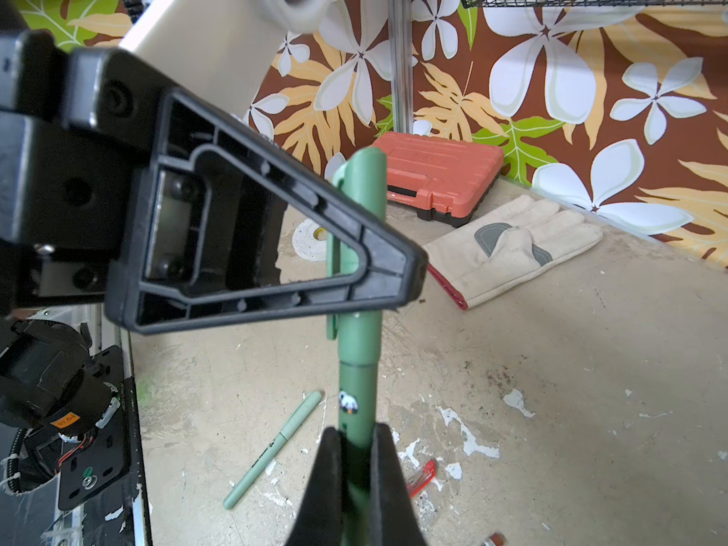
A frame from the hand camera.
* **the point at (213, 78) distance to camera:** 4.1 inches
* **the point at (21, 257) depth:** 2.8 inches
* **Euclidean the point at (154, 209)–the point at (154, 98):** 1.1 inches
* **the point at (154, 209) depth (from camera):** 3.1 inches
